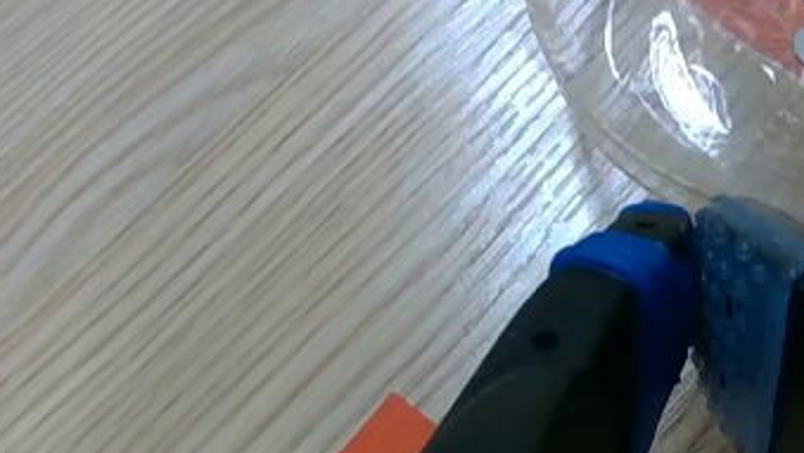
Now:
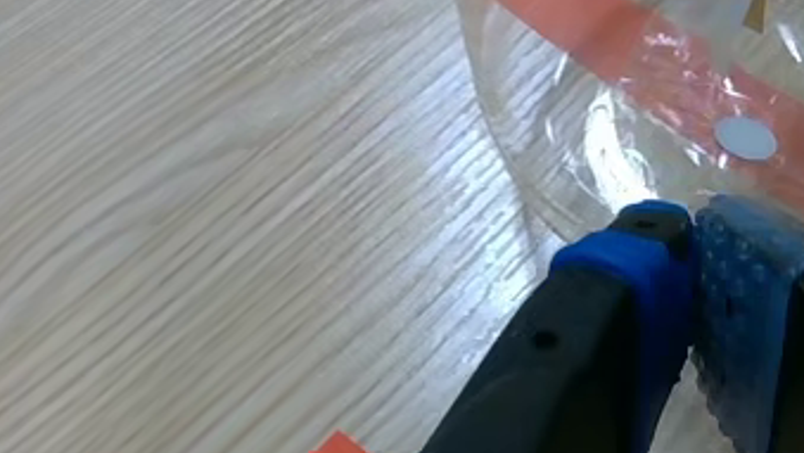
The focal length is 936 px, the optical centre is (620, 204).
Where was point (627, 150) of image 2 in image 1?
[694, 68]
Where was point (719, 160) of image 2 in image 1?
[800, 75]
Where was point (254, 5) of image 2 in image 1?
out of view
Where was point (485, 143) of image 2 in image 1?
[535, 64]
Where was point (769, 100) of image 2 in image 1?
out of view
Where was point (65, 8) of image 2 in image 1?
out of view
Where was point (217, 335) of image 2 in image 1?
[255, 288]
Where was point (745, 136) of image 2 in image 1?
out of view
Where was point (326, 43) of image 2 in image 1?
out of view
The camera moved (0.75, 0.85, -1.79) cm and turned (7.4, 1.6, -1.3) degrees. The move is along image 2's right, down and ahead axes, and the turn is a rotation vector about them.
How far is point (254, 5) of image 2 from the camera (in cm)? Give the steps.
In image 1: out of view, so can't triangulate
Depth ≈ 21.0 cm
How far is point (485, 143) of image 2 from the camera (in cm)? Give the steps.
In image 1: (535, 64)
Lens distortion: small
With the camera's turn undone = (535, 64) rotated by (-7.4, -1.6, 1.3) degrees = (511, 184)
Parallax in y = 184 - 143 = 41 px
Pixels from centre = 184 - 204 = -20 px
Depth = (focal length × move down - pixels from centre × move ahead) / parallax = (936 × 0.85 - (-20) × (-1.79)) / 41 = (795.6 - 35.8) / 41 = 759.8 / 41 = 18.5 cm
